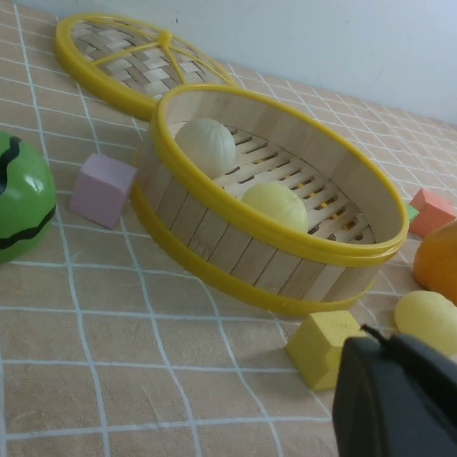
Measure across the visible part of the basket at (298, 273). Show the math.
True size: about 19.4 cm
Edges: (145, 135), (379, 269)
Size in pixels = sqrt((379 - 145)^2 + (269 - 135)^2) = 270 px
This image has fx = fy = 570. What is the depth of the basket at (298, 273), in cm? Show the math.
Distance from the camera = focal length * true size / size in pixels = 570 * 19.4 / 270 = 41.0 cm
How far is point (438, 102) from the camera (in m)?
0.985
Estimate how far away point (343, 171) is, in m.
0.538
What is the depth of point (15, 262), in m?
0.346
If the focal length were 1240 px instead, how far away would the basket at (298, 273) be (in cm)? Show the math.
Distance from the camera = focal length * true size / size in pixels = 1240 * 19.4 / 270 = 89.1 cm
